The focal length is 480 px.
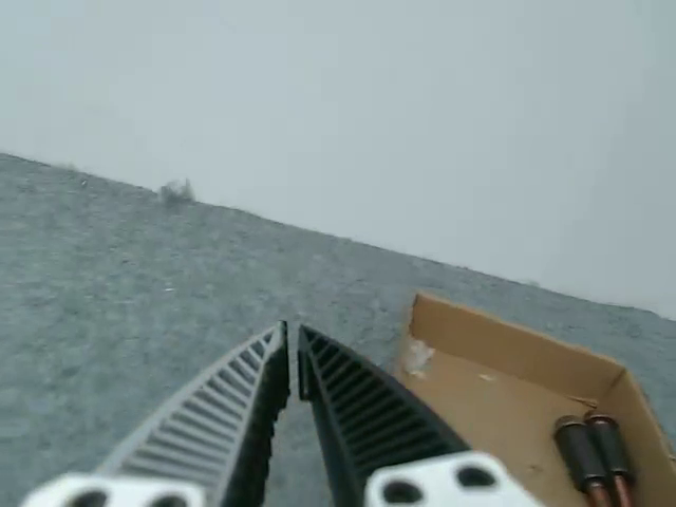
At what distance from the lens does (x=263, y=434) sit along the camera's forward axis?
100 millimetres

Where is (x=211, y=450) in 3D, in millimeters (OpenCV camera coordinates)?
(-20, 34, 83)

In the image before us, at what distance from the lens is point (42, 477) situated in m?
0.221

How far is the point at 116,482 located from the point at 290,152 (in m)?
0.404

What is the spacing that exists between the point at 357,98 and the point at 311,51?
0.056 meters

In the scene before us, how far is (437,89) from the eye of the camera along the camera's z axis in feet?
1.332

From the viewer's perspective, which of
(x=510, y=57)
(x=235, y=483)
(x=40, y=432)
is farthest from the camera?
(x=510, y=57)

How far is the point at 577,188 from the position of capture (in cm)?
45.6

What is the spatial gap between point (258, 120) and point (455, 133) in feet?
0.589

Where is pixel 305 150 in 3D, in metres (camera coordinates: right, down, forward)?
(-0.022, -0.097, 0.453)

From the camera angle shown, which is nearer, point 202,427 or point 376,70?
point 202,427

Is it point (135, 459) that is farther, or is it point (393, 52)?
point (393, 52)

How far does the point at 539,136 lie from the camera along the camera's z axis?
0.424m

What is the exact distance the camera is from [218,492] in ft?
0.244

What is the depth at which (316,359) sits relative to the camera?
11.4 centimetres

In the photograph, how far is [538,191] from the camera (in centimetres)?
46.1

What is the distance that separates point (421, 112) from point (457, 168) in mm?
67
